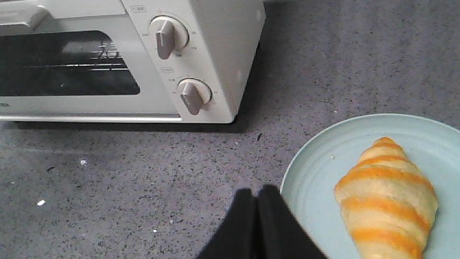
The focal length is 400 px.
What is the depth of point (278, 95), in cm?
49.7
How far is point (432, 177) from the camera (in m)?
0.38
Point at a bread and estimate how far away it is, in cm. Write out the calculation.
Pixel: (386, 198)
Edges: (353, 240), (438, 205)
Span in the image = sqrt((438 - 353)^2 + (240 - 205)^2) = 92 px
Physical span ≈ 7.6 cm
Depth = focal length * physical span / span in the image = 400 * 7.6 / 92 = 33.0 cm
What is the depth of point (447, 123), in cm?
41.7
